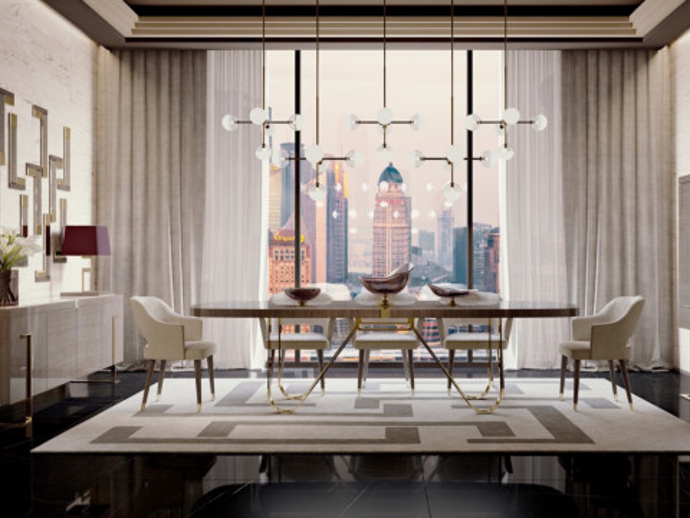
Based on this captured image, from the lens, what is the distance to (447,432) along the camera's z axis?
3547mm

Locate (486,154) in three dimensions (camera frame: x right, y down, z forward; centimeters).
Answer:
(89, -66, 404)

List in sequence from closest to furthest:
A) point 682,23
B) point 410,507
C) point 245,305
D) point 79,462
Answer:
1. point 410,507
2. point 79,462
3. point 245,305
4. point 682,23

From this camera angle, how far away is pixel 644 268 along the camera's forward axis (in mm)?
5603

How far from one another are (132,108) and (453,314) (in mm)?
3788

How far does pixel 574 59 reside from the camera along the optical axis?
5.77 m

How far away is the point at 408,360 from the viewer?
4.75 metres

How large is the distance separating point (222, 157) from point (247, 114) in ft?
1.51

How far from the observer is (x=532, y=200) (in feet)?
19.2

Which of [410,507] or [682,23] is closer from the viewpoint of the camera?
[410,507]

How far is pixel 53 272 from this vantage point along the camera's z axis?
5.13 m

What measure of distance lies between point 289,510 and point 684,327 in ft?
10.7

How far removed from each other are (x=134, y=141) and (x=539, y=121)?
367 centimetres

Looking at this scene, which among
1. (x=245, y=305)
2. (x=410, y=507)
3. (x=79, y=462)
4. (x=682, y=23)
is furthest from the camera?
(x=682, y=23)

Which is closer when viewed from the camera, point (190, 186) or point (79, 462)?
point (79, 462)

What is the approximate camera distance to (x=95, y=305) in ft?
15.8

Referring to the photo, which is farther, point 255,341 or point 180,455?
point 255,341

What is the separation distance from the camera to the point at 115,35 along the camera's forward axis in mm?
5597

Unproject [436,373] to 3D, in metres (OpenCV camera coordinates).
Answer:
(0.80, 1.00, 5.63)

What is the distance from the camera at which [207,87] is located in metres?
5.99

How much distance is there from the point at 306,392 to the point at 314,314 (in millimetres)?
1052

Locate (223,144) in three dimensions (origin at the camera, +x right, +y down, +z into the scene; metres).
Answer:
(-1.11, -1.05, 5.99)

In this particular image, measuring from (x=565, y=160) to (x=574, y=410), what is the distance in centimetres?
259
